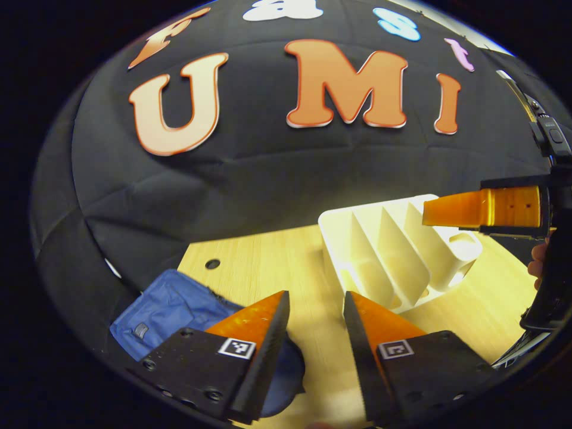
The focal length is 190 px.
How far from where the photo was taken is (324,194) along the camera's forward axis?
0.625 m

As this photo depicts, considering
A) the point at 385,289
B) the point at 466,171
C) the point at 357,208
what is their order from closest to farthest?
1. the point at 385,289
2. the point at 357,208
3. the point at 466,171

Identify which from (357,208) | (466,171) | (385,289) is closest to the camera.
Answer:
(385,289)

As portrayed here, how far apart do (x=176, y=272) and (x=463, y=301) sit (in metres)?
0.740

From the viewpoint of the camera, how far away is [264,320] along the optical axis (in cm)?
9.8

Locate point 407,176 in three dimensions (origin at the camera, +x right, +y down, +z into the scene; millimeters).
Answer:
(434, -163, 581)

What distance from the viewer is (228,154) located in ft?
1.651

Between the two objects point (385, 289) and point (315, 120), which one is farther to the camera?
point (315, 120)

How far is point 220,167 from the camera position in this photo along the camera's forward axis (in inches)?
20.85

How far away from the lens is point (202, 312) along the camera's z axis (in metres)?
0.328

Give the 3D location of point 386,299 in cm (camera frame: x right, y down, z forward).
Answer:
(18.0, 17.8, 28.2)

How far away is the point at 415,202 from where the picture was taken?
16.15 inches

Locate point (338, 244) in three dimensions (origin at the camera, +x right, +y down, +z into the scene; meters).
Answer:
(0.136, 0.089, 0.476)

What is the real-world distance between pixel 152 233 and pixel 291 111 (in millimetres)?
702

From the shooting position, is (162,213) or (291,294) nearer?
(291,294)

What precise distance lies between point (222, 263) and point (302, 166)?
1.462 feet

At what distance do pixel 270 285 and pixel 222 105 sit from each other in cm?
55.5

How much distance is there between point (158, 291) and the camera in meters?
0.355

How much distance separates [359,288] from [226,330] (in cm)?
42.7

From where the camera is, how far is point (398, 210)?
43.8 centimetres

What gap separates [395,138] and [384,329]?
60.0 cm

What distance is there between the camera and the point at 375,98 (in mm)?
390

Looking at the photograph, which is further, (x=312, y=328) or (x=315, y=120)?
(x=315, y=120)
